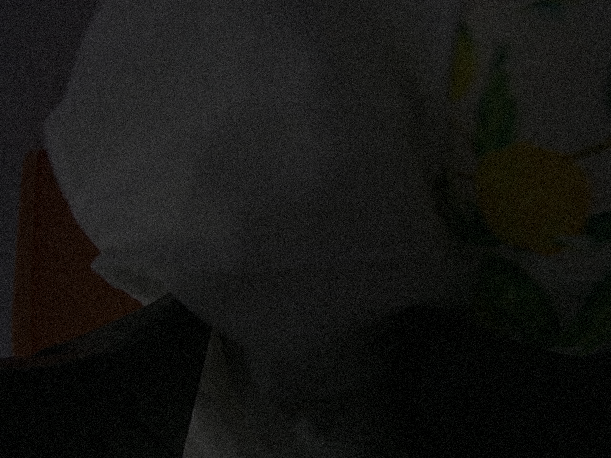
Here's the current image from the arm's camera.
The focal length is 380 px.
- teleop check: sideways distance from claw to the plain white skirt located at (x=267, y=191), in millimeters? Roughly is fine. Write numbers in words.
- left: four millimetres
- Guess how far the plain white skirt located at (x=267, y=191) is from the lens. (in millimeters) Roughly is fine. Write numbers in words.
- eighty-five millimetres
